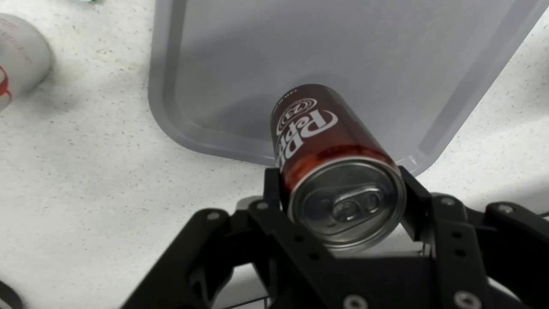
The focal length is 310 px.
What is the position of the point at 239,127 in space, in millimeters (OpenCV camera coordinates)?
(-38, -24, 317)

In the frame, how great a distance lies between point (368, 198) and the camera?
145 mm

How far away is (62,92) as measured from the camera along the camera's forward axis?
28.1 cm

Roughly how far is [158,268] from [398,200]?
0.11 metres

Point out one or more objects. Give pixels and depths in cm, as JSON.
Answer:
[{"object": "Dr Pepper can", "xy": [312, 124], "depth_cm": 16.4}]

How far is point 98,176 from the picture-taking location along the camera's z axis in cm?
33.7

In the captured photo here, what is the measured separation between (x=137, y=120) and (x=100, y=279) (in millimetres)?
271

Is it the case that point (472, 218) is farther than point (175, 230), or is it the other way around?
point (175, 230)

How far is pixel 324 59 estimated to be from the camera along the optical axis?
28.4 centimetres

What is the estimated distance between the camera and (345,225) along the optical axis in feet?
0.50

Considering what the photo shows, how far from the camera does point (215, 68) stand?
0.917 ft

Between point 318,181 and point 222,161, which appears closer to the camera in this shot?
point 318,181

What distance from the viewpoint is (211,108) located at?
0.30m

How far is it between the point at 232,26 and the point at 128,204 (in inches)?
9.37

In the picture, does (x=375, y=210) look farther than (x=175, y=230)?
No

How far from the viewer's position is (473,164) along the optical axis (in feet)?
1.25

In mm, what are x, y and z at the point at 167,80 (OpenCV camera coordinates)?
(-95, -61, 272)

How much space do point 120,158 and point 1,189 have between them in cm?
13.4
